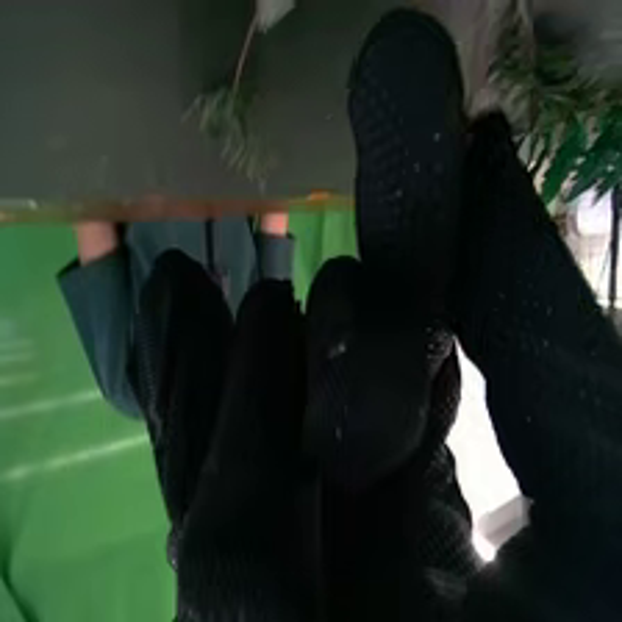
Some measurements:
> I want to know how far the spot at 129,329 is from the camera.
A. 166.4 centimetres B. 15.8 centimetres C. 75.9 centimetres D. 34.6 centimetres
C
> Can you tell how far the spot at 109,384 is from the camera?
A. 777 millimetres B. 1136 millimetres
A
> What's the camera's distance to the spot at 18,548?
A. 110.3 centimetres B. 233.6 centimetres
A
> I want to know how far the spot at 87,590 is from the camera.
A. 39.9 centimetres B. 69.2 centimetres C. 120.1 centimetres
C
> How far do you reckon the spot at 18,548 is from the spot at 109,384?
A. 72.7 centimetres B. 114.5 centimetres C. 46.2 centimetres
A
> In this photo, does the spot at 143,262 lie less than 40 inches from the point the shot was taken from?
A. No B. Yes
B
